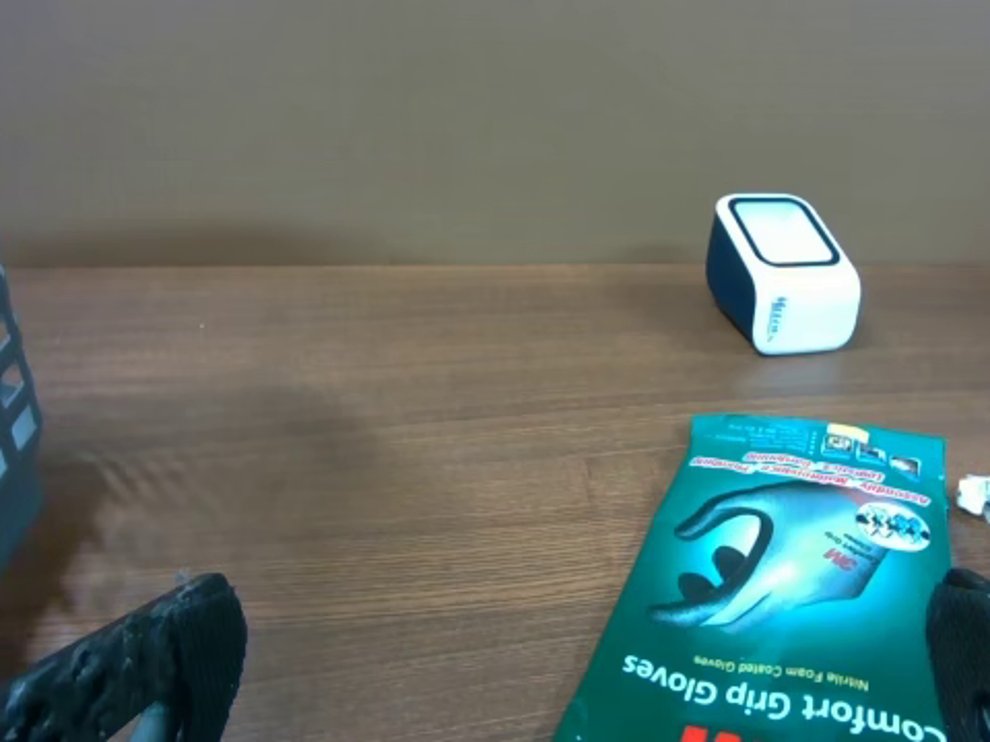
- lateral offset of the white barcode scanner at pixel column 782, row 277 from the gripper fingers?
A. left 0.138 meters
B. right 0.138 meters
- B
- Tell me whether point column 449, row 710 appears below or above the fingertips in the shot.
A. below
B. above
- A
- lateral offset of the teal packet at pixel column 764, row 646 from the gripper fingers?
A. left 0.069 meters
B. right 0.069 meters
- B
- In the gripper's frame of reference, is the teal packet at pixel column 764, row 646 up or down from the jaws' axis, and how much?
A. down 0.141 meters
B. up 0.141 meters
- A
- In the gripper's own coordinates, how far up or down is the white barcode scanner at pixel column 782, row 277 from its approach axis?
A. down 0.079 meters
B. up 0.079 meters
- A
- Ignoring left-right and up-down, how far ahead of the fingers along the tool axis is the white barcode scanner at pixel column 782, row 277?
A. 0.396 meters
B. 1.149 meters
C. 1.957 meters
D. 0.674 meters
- A
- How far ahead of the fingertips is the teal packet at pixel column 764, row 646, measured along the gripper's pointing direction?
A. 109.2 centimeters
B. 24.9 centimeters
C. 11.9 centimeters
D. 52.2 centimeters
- C
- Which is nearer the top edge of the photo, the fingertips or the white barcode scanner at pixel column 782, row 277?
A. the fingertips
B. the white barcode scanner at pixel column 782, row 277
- B
